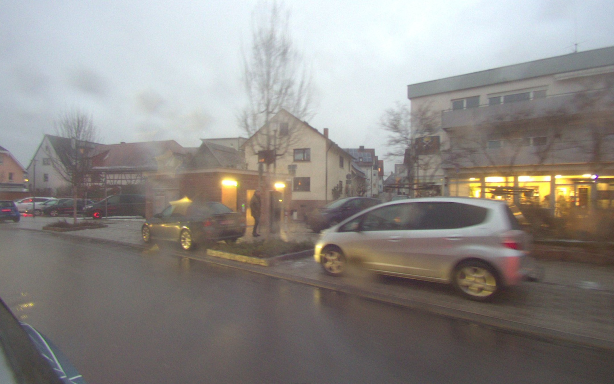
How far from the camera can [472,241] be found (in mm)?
4671

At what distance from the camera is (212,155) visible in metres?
42.8

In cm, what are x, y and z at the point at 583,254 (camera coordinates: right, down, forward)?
(608, 134, 689)

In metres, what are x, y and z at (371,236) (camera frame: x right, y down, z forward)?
(1.23, 0.79, 5.64)

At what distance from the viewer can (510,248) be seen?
438cm

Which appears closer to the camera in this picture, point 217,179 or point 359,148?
point 217,179

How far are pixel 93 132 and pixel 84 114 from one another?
101 cm

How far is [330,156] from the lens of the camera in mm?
30847

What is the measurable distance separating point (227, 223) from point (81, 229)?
37.4ft

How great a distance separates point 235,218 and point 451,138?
19.9m

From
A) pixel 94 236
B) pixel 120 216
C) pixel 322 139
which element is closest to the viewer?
pixel 94 236

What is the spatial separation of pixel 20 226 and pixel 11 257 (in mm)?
14855

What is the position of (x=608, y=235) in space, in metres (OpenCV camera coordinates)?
(7.10, 1.01, 7.41)

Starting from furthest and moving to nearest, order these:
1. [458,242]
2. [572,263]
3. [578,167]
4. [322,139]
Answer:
[322,139]
[578,167]
[572,263]
[458,242]

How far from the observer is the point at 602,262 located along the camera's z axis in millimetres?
6703

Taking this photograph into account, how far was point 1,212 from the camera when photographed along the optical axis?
69.5 feet

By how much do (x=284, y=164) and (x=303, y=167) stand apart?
2.00m

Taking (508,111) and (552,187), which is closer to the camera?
(508,111)

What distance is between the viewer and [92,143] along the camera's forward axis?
56.7 ft

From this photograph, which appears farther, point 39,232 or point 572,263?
point 39,232

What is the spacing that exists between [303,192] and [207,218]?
20890mm

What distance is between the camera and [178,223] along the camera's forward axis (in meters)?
9.69

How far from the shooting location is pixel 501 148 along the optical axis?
20710 mm
